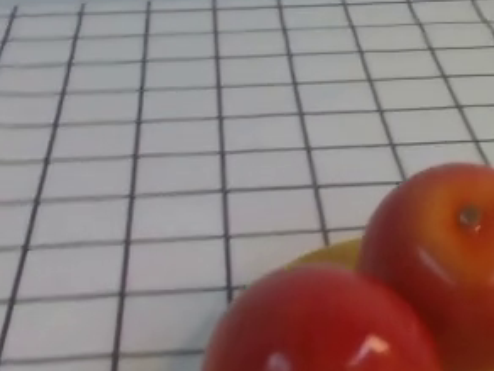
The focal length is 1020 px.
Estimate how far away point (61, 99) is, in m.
0.633
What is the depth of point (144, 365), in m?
0.424
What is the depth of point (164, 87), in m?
0.644
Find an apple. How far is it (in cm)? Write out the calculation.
Location: (317, 354)
Edge pixels: (207, 351), (433, 351)
Span in the image = 433 - 207 = 226 px
Physical span: about 7.5 cm
Distance from the camera = focal length * physical span / span in the image = 1020 * 7.5 / 226 = 33.8 cm
